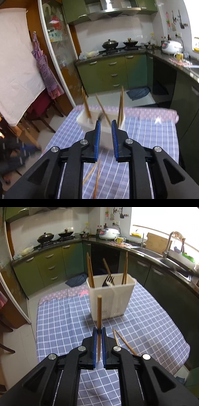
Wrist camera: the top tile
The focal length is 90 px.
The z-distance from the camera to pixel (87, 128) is 0.271 meters.
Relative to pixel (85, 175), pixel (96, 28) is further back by 1.341 meters.
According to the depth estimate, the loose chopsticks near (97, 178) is 0.243 meters from the camera.
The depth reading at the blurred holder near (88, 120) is 0.322 meters.
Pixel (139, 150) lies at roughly 0.062 meters from the camera.
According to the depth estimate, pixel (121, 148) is 0.071 meters from the camera.
